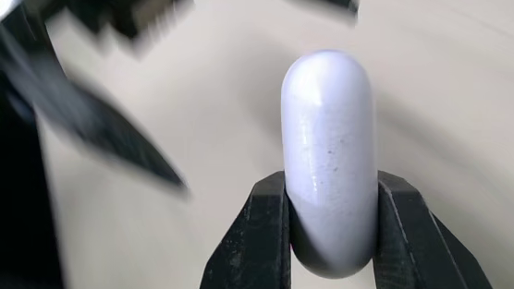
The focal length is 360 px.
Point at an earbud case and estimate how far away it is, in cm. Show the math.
Location: (328, 126)
Edges: (325, 51), (335, 277)
Apparent size = √((335 - 325)² + (277 - 51)²) = 226 px
Physical size ≈ 5.0 cm
Distance from the camera = focal length × physical size / apparent size = 360 × 5.0 / 226 = 8.0 cm
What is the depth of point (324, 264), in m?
0.076
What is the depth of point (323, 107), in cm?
7.4
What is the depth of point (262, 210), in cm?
7.2
